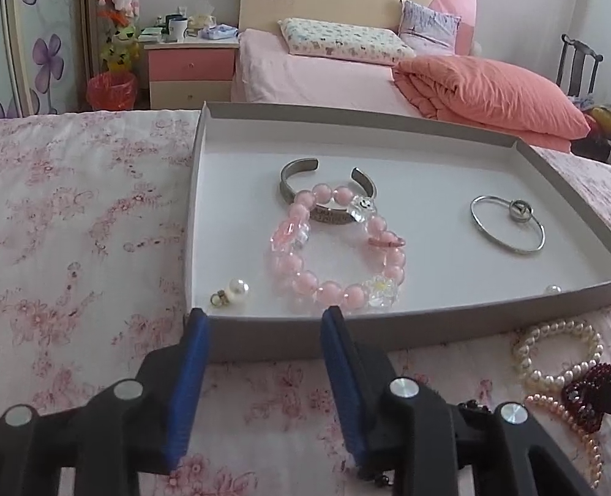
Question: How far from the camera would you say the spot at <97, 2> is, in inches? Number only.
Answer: 56.7

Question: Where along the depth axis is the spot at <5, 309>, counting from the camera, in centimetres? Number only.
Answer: 15.0

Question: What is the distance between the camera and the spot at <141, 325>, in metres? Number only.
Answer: 0.166

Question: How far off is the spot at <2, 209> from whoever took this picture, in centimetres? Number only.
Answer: 20.0

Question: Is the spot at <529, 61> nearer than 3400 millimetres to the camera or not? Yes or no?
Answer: Yes

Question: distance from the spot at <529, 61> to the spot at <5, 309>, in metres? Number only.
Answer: 3.304

